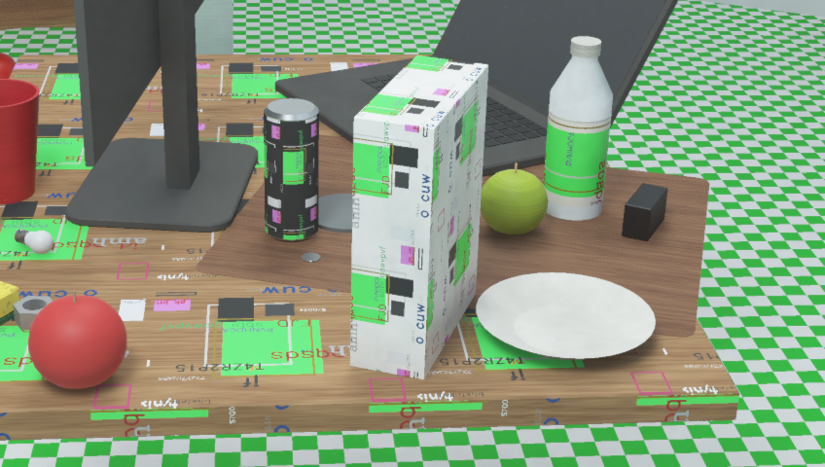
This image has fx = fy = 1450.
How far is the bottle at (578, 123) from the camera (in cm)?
148.9
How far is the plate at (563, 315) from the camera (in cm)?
125.6
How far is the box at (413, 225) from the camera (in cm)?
123.8
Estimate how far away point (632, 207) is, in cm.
144.4
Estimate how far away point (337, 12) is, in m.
4.376
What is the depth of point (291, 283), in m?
1.346
